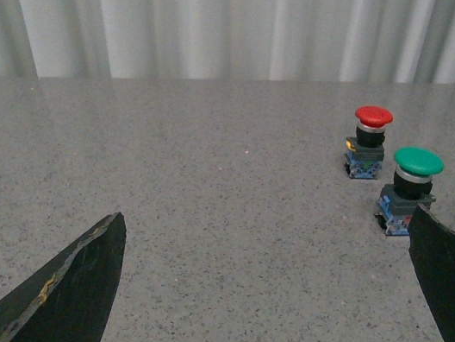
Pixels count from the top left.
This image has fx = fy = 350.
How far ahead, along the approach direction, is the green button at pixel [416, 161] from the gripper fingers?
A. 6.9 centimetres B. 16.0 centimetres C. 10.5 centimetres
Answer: B
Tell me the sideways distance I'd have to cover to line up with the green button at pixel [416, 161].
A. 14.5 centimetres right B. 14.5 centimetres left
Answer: A
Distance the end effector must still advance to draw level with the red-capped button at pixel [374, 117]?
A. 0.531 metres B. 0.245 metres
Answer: B
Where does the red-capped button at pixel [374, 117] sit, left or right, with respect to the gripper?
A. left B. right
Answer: B
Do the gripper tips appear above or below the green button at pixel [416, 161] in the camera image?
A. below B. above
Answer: A
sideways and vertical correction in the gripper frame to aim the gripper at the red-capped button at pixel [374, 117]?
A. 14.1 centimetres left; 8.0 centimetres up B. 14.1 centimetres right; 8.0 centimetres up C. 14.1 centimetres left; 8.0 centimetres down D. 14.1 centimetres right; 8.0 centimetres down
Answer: D
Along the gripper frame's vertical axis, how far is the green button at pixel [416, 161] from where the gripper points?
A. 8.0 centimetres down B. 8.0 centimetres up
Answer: A
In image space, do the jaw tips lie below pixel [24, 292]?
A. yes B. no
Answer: B
